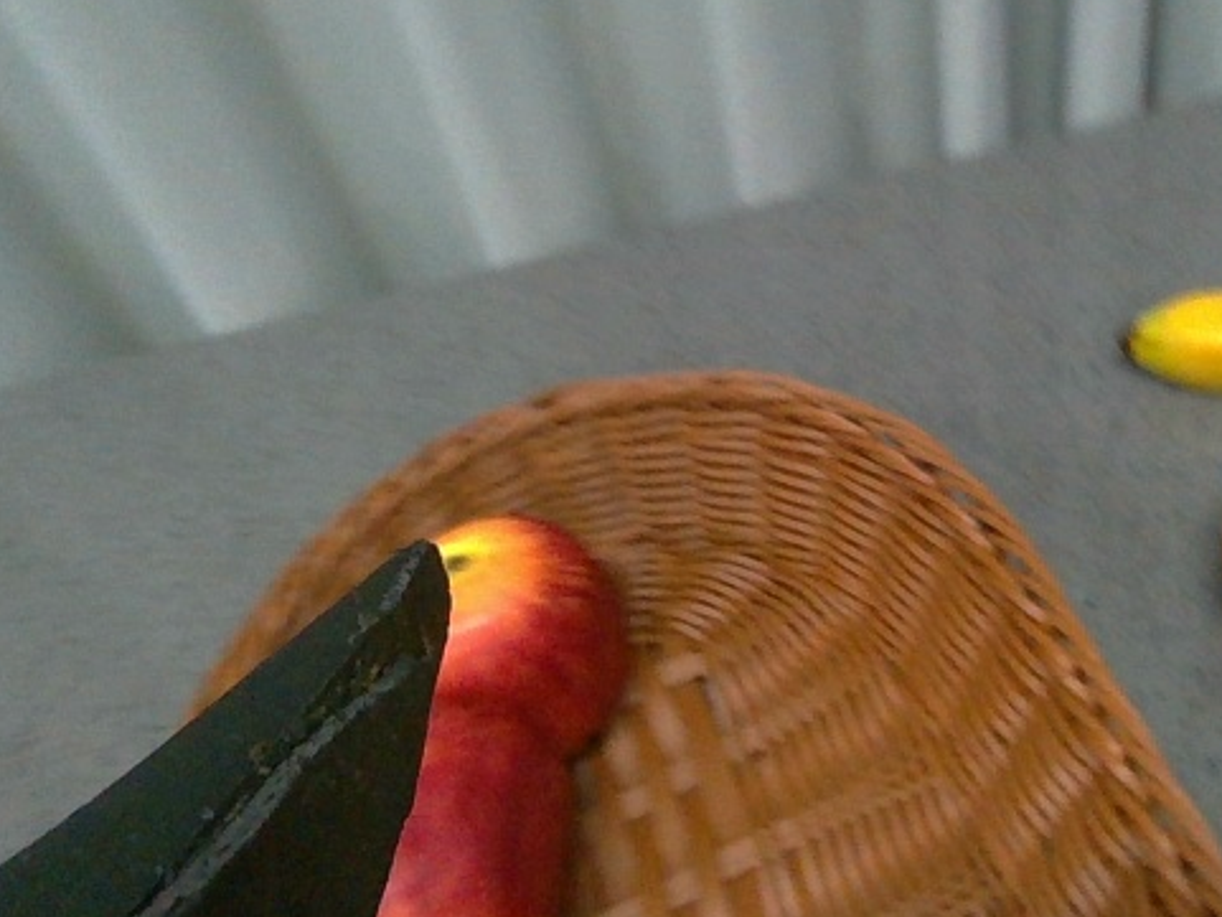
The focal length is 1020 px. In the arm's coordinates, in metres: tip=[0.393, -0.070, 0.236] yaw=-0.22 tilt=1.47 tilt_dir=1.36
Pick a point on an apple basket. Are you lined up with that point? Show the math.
Apple basket: at (872, 735)
Where the gripper would land if lowered vertically: below the image
Gap right in the image ≈ -0.005 m
Gap up in the image ≈ 0.104 m
Image right, in the arm's axes = (cos(yaw), sin(yaw)) = (cos(-0.22), sin(-0.22)) = (0.976, -0.218)
Image up, in the arm's axes = (-sin(yaw), cos(yaw)) = (0.218, 0.976)
Move = gap right · image right + gap up · image up = -0.005 · (0.976, -0.218) + 0.104 · (0.218, 0.976) = (0.018, 0.103) m
New position = tip + move = (0.393, -0.070) + (0.018, 0.103) = (0.411, 0.033) m
Distance to move = √(0.018² + 0.103²) = 0.105 m
Lined up (within 0.02 m)? 0.105 ≥ 0.02, so no
